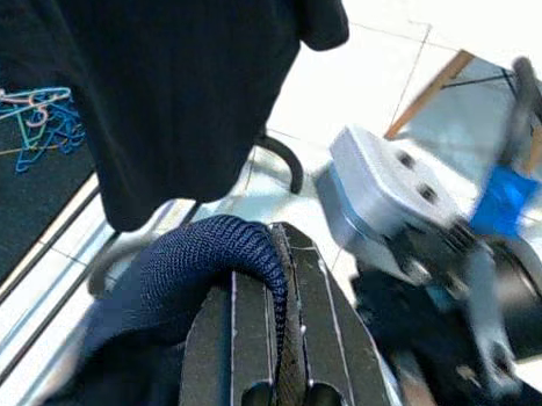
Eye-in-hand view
- Report the depth value at the surface at 375,220. In centimeters, please. Just the number.
= 16.0
- What distance is the surface at 474,23 from the camera at? In centimeters, please. Just the number.
= 85.4
- Roughly how far is the surface at 21,289 from the surface at 138,330 in the actual scene? In centimeters, please. Just the number.
= 102.4
- hey which is further back, the surface at 21,289 or the surface at 138,330
= surface at 21,289
